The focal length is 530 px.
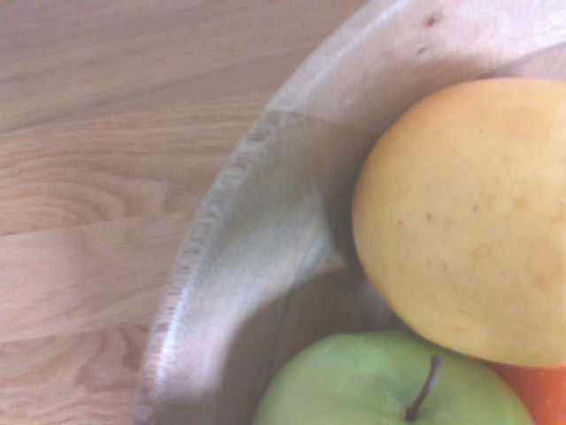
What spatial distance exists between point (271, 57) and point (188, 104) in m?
0.04

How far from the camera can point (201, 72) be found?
8.66 inches

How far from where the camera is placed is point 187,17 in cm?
22.0

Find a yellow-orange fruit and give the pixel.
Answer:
[469,221]

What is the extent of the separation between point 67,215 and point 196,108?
72 millimetres

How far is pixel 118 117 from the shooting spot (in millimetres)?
223

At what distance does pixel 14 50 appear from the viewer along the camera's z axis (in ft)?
0.74

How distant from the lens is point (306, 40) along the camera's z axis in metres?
0.22

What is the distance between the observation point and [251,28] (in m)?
0.22

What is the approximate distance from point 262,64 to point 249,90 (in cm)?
1.2

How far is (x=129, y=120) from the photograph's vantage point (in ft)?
0.73

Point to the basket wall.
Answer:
[256,266]

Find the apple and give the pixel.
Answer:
(380,390)

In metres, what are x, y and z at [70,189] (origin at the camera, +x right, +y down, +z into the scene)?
(-0.090, -0.008, 0.227)

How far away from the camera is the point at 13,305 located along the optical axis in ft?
0.77

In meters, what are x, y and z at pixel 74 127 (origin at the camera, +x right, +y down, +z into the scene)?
(-0.087, -0.033, 0.225)

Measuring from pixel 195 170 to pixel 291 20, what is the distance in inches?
2.82
